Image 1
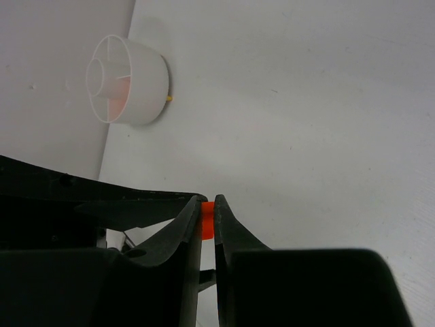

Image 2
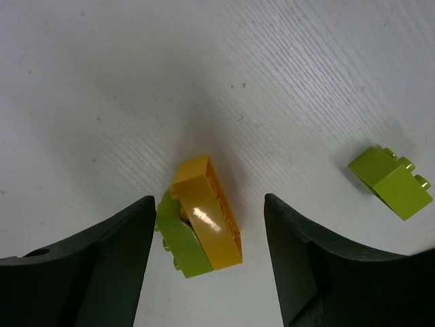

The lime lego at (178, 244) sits 161 millimetres from the camera.
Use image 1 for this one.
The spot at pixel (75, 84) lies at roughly 568 millimetres from the camera.
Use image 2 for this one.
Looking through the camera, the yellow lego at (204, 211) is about 152 millimetres away.
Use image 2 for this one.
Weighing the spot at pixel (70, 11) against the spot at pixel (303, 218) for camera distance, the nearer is the spot at pixel (303, 218).
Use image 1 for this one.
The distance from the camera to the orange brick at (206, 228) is 135 millimetres.
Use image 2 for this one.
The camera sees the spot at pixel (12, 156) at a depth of 174 millimetres.
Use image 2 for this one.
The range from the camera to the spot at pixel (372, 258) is 61 millimetres.
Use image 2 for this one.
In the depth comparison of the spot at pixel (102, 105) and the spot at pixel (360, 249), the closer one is the spot at pixel (360, 249).
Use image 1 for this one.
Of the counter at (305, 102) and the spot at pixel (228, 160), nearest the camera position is the counter at (305, 102).
